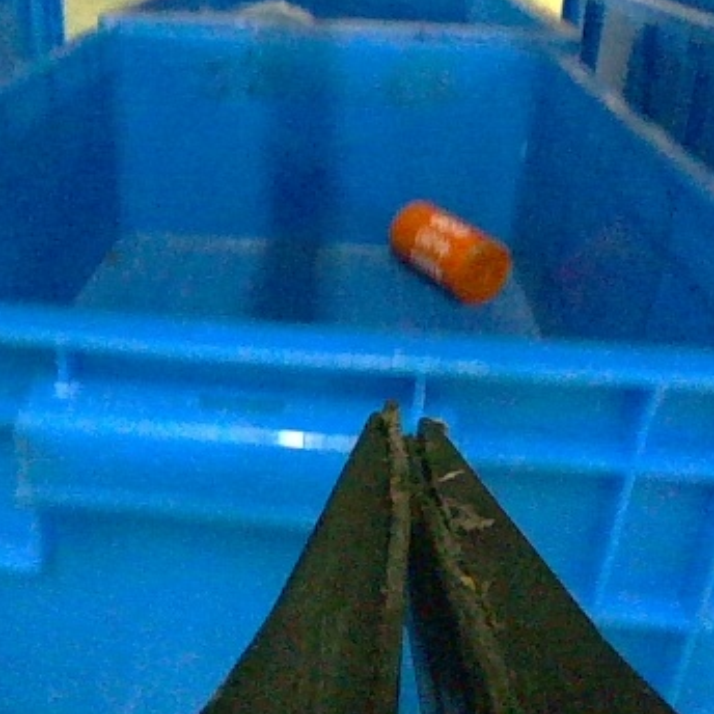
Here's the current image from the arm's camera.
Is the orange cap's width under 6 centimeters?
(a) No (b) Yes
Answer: (b)
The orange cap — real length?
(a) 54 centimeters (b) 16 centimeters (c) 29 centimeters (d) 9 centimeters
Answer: (d)
